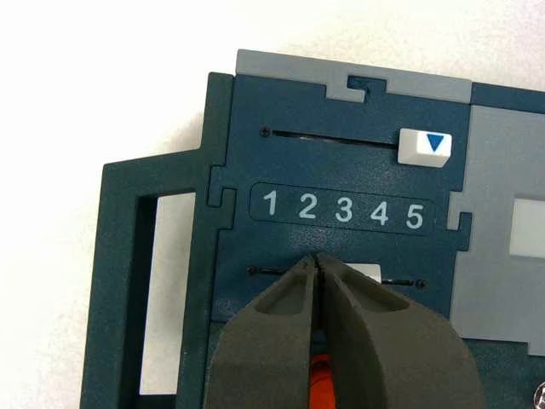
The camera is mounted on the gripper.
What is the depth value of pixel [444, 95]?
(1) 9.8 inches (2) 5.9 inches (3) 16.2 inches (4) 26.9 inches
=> 2
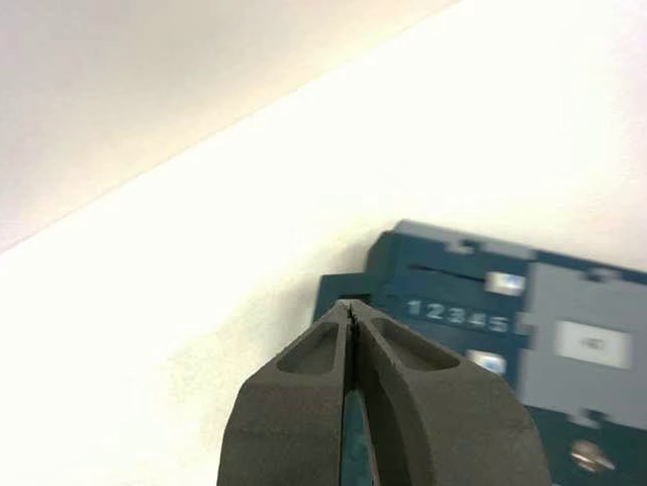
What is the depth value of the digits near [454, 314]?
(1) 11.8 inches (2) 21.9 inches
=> 1
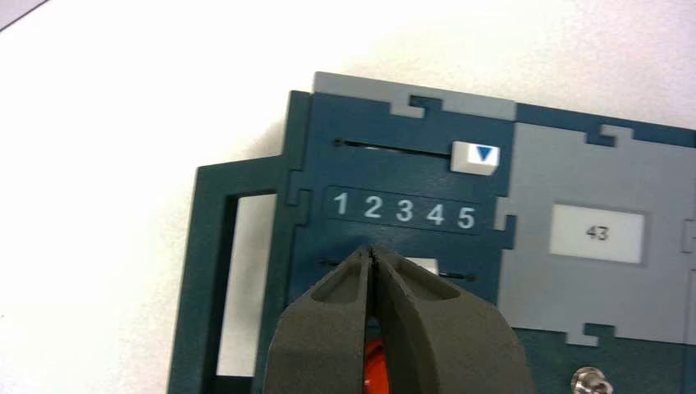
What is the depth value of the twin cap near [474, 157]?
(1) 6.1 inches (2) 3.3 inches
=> 1
